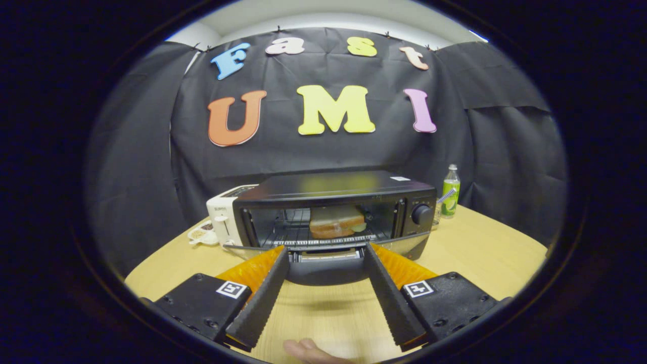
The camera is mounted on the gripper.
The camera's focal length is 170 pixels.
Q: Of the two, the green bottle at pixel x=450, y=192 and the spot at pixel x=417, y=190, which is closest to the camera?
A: The spot at pixel x=417, y=190 is nearer the lens.
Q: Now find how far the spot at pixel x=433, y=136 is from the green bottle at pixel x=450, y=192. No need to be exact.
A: It comes to 0.56 metres.
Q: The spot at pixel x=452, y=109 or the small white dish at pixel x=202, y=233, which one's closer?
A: The small white dish at pixel x=202, y=233, by the look of it.
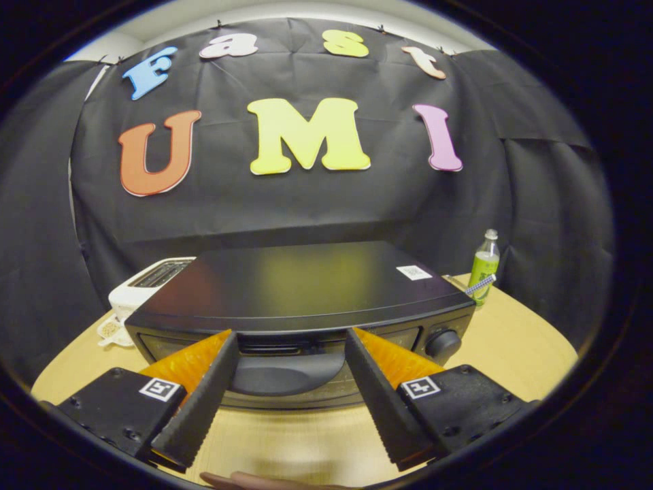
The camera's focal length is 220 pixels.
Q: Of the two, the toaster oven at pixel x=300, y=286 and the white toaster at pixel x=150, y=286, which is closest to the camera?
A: The toaster oven is nearer the lens.
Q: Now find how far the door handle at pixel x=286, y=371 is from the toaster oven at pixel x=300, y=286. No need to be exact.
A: It comes to 0.10 metres.
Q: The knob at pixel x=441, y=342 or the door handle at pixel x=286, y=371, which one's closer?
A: The door handle, by the look of it.
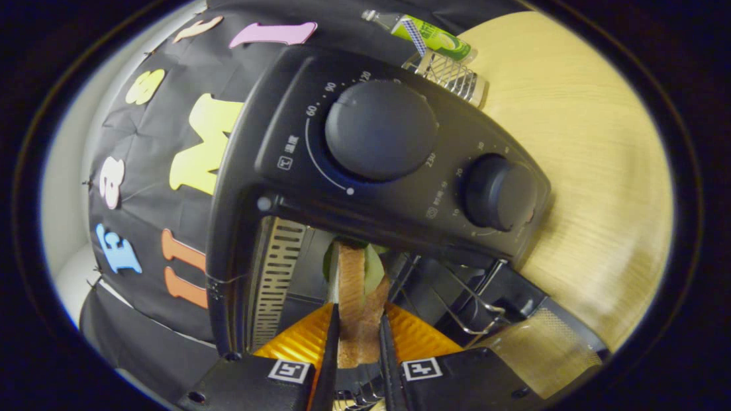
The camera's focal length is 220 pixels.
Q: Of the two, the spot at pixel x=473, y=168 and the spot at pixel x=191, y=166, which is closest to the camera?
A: The spot at pixel x=473, y=168 is nearer the lens.
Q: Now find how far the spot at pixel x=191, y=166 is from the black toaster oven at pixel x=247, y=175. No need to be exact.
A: It comes to 0.70 metres.
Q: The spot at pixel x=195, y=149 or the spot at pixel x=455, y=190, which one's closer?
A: The spot at pixel x=455, y=190, by the look of it.
